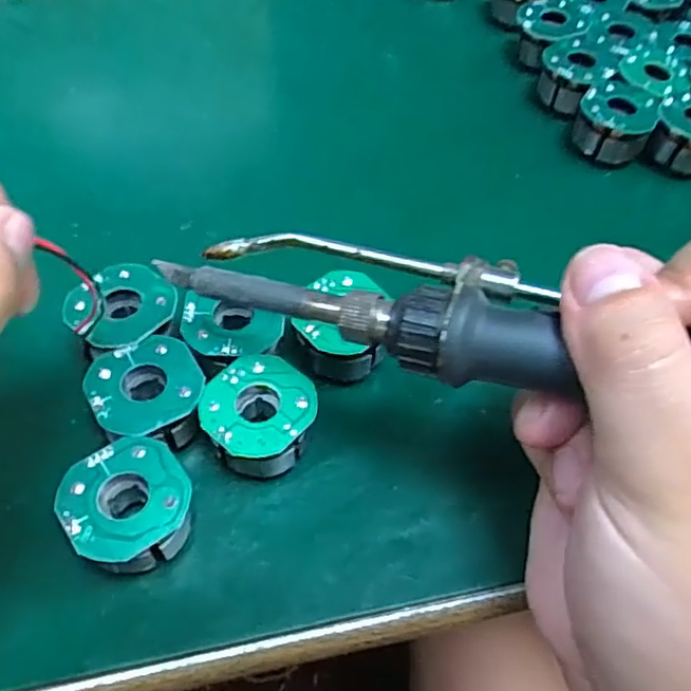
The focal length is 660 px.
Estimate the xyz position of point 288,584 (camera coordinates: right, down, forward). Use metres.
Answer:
(-0.015, 0.064, 0.176)

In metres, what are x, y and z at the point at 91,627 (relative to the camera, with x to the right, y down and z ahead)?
(-0.065, 0.072, 0.168)

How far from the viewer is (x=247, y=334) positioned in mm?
197

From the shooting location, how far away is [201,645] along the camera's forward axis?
0.167 meters

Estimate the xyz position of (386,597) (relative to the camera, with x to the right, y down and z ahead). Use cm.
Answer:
(1.1, 6.6, 17.3)

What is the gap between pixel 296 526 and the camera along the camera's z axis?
0.609ft

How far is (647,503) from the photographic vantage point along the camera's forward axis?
12.1cm

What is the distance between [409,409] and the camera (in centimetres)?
20.9

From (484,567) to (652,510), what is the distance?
6.8 cm

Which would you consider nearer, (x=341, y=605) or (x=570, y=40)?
(x=341, y=605)

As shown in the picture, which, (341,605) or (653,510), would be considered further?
(341,605)

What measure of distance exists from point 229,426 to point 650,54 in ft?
0.822

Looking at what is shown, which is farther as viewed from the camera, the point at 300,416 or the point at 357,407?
the point at 357,407

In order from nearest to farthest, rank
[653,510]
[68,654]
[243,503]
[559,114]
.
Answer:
[653,510], [68,654], [243,503], [559,114]

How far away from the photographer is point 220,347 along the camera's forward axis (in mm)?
193

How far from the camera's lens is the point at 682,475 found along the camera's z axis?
0.389 ft

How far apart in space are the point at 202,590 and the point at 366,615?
4.4 cm

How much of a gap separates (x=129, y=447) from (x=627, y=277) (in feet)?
0.417

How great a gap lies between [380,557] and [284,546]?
0.087 feet

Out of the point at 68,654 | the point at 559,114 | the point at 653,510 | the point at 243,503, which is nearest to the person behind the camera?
the point at 653,510

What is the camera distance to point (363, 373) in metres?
0.207

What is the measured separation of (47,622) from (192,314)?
0.299 feet

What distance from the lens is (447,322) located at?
0.139 meters
